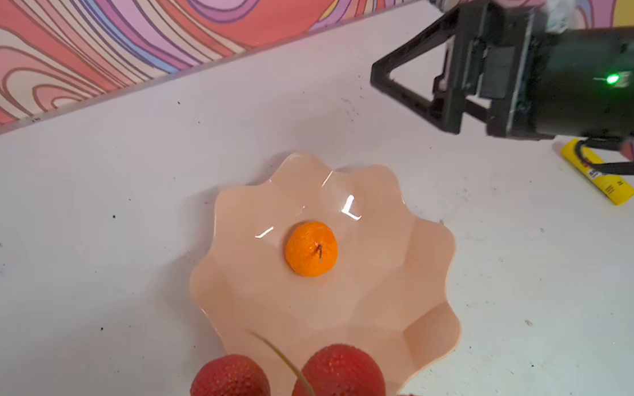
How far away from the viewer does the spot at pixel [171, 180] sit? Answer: About 47.1 cm.
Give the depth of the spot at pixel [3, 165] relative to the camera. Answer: Roughly 45.4 cm.
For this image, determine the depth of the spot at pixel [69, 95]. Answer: It's roughly 53.9 cm from the lens.
